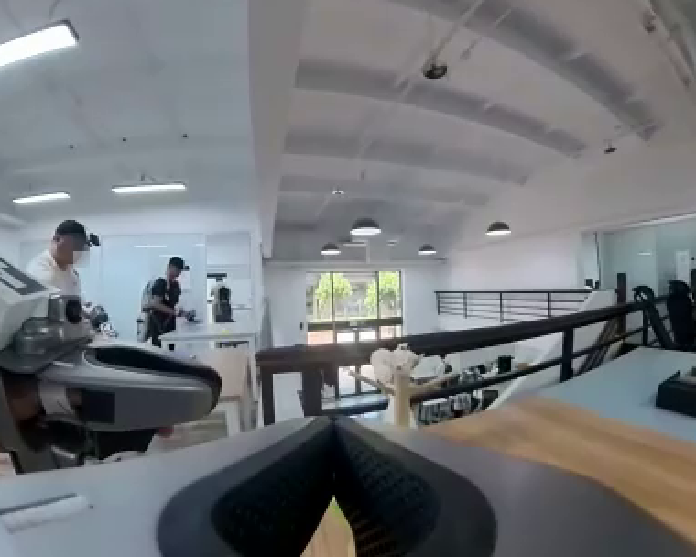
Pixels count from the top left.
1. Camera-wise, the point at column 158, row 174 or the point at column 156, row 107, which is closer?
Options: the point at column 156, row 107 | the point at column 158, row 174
the point at column 156, row 107
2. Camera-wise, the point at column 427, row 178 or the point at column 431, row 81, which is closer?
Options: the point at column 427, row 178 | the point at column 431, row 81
the point at column 431, row 81
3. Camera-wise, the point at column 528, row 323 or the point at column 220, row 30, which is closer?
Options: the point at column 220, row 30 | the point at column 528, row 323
the point at column 528, row 323
